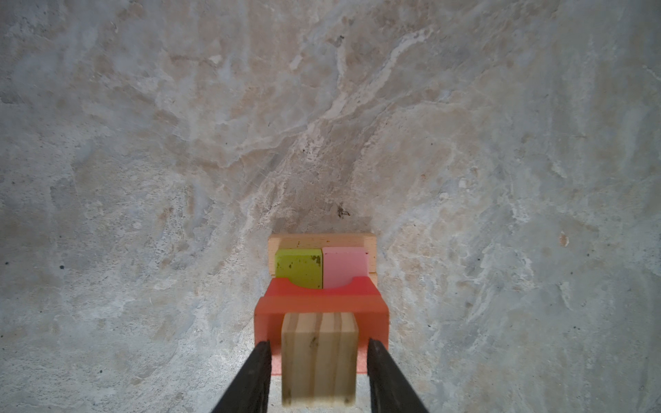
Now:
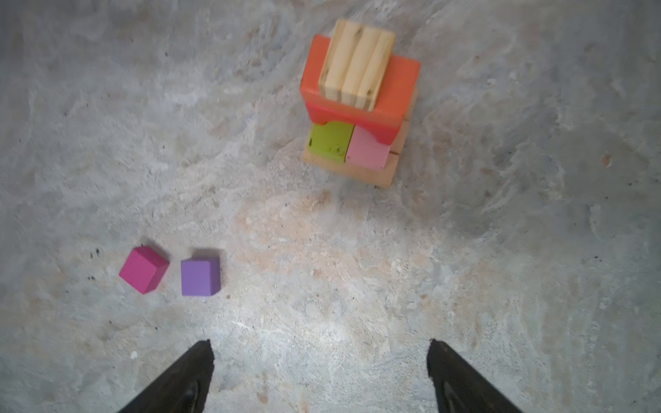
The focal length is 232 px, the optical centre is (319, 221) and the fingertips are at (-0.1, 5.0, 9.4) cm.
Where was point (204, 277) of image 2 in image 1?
out of view
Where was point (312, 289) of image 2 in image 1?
out of view
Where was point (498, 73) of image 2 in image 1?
[447, 186]
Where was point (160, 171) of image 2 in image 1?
[107, 398]
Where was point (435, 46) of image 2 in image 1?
[378, 175]
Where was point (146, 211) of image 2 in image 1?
out of view
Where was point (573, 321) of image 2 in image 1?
[568, 387]
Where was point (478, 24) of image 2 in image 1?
[415, 141]
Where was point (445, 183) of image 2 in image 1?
[426, 308]
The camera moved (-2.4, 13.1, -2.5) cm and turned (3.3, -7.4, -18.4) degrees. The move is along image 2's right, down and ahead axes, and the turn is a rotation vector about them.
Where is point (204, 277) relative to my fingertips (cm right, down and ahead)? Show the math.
Match in image 1: out of view, so can't triangulate
Estimated depth ~ 20.5 cm
Right of the camera ~ -10.1 cm
Down from the camera ~ 4.6 cm
From the fingertips = (right, down, depth) - fingertips = (-10.1, 4.6, 20.5) - (-0.1, 5.0, 9.4) = (-10.0, -0.4, 11.1) cm
Would closing now pinch that exact spot? no
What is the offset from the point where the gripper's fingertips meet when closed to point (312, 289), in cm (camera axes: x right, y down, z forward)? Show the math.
Match in image 1: out of view, so can't triangulate
Estimated depth ~ 21.0 cm
Right of the camera ~ -0.7 cm
Down from the camera ~ 5.8 cm
From the fingertips = (right, down, depth) - fingertips = (-0.7, 5.8, 21.0) - (-0.1, 5.0, 9.4) = (-0.6, 0.8, 11.6) cm
Would closing now pinch that exact spot? no
